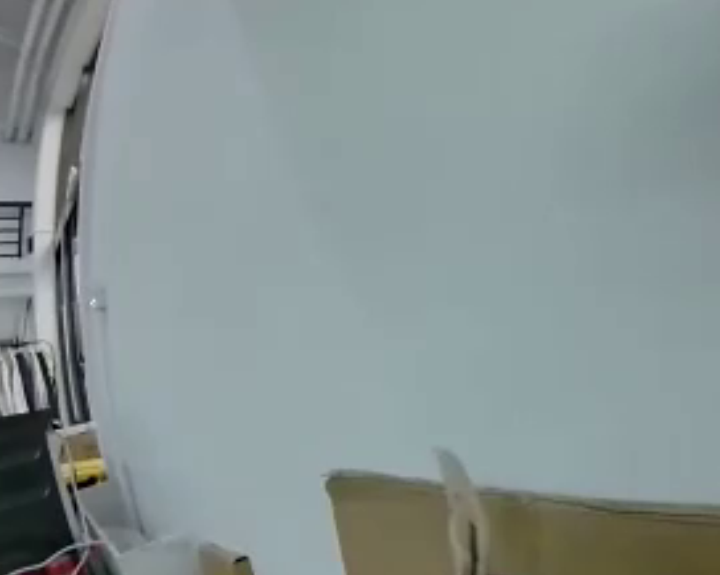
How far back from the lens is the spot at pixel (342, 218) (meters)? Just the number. 0.546
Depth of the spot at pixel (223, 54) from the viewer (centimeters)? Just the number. 87.1
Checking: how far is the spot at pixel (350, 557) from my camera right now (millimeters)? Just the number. 493
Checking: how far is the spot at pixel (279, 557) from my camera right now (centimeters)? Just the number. 65.6
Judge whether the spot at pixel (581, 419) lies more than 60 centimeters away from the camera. Nope
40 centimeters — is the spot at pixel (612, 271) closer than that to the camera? Yep
